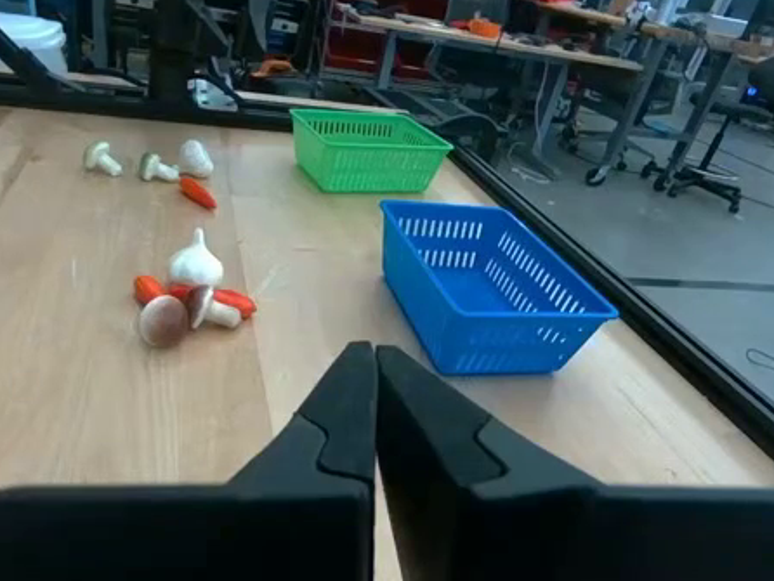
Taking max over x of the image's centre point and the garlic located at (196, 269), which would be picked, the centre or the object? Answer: the centre
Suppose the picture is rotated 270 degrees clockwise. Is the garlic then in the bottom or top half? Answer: bottom
